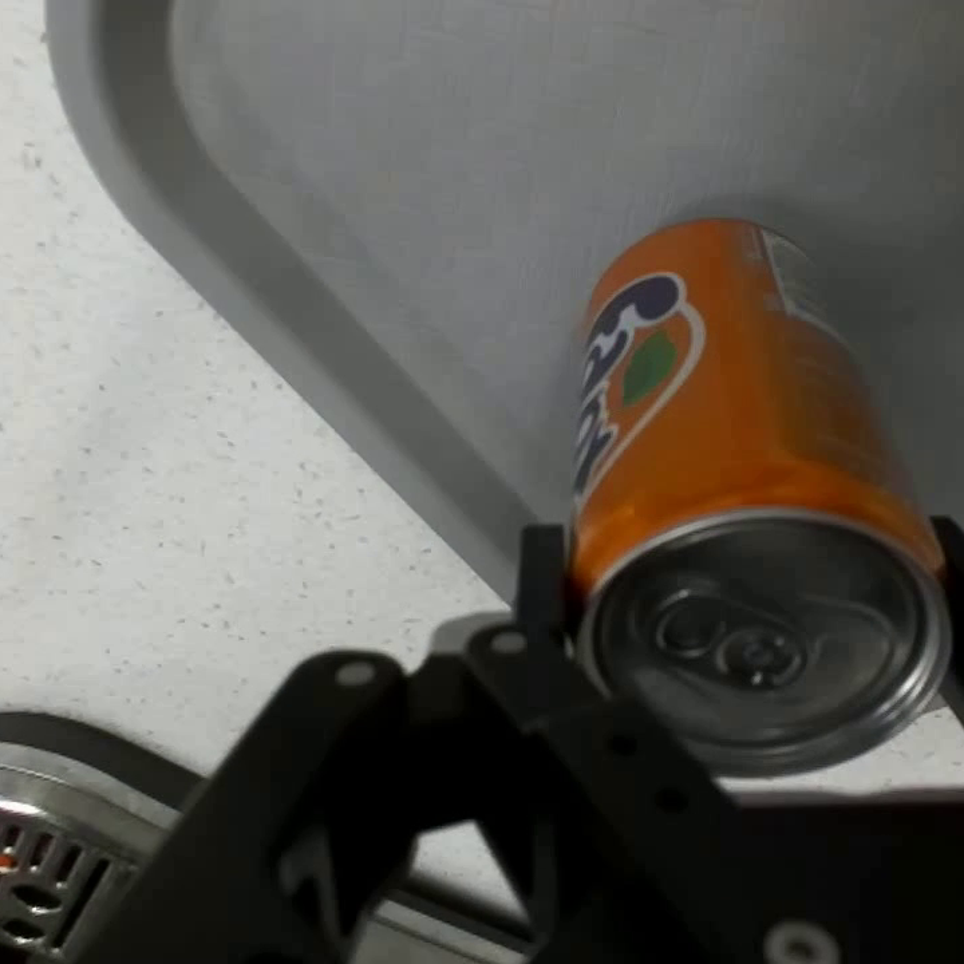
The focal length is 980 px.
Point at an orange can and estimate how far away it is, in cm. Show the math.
Position in the image: (754, 540)
Endpoints: (575, 509), (906, 485)
Span in pixels = √((906 - 575)² + (509 - 485)²) = 332 px
Physical span ≈ 5.1 cm
Depth = focal length × physical span / span in pixels = 980 × 5.1 / 332 = 15.1 cm
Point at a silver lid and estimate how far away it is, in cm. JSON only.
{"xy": [766, 624], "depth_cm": 14.8}
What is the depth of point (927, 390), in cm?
25.4
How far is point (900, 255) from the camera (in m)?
0.233
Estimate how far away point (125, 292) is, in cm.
26.3
